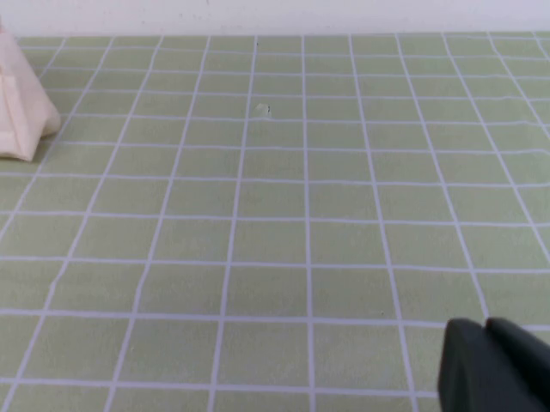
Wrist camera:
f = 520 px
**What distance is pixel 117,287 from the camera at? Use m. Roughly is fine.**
0.30 m.

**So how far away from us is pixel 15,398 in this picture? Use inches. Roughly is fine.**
10 in.

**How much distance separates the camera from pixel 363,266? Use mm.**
320 mm.

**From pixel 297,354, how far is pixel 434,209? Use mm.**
151 mm.

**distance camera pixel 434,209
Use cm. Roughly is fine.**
36 cm.

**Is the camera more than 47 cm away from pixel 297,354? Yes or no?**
No.

